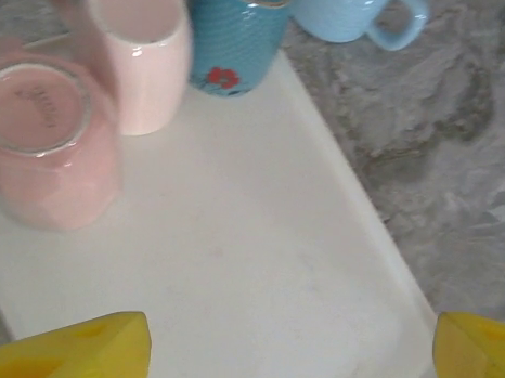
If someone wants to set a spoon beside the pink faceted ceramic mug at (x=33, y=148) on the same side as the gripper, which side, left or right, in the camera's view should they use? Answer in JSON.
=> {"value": "right"}
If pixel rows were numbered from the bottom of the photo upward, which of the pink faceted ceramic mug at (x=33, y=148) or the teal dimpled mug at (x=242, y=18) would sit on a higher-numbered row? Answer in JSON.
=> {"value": "the teal dimpled mug"}
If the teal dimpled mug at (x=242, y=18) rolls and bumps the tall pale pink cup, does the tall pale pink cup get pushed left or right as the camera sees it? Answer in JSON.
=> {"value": "left"}
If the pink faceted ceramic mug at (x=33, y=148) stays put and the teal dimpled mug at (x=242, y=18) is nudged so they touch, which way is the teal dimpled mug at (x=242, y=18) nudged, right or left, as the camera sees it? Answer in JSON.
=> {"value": "left"}
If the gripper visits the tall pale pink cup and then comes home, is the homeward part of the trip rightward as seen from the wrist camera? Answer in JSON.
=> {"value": "yes"}
